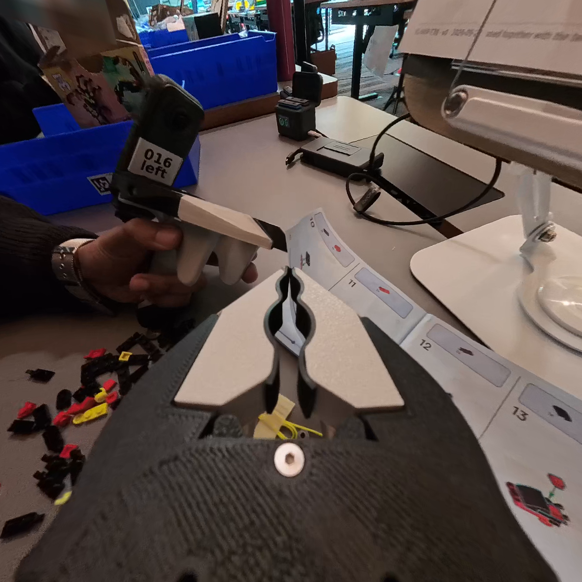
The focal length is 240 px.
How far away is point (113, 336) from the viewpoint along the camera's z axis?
0.233m

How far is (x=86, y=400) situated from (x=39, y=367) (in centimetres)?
8.0

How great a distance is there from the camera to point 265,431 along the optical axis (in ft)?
0.546

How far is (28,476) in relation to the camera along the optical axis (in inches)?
6.56

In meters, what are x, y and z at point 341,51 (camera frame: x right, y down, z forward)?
(0.845, -3.989, 4.065)

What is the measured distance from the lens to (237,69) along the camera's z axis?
560 millimetres

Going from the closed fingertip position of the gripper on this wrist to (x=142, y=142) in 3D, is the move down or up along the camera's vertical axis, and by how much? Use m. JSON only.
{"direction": "up", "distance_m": 0.109}

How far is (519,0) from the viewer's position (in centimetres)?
11.0

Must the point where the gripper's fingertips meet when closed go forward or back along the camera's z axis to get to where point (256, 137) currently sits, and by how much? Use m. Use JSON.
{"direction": "forward", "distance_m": 0.364}

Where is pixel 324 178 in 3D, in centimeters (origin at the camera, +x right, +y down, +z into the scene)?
(5.2, -17.3, 37.6)

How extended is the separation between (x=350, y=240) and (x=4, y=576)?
1.142ft

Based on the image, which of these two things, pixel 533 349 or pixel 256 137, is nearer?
pixel 533 349

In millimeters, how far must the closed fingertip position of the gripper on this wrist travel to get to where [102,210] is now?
399

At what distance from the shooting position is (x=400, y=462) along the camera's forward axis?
49 mm

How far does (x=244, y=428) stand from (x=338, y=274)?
0.185 metres

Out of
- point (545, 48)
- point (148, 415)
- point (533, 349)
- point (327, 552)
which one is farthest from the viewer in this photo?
point (533, 349)

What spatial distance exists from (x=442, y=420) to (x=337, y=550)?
38 millimetres

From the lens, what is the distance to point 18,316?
26.2cm

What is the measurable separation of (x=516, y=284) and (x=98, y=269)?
361 millimetres

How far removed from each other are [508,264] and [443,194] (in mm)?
134

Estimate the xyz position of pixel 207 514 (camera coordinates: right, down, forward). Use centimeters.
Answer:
(-1.5, 3.9, 4.3)

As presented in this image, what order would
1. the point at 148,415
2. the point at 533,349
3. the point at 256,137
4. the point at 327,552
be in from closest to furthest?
the point at 327,552 → the point at 148,415 → the point at 533,349 → the point at 256,137

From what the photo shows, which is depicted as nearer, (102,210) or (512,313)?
(512,313)

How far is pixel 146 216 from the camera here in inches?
8.24

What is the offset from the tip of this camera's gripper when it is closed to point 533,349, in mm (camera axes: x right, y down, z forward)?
(177, 58, 26)

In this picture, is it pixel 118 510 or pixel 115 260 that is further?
pixel 115 260

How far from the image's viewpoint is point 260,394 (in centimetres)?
6.9
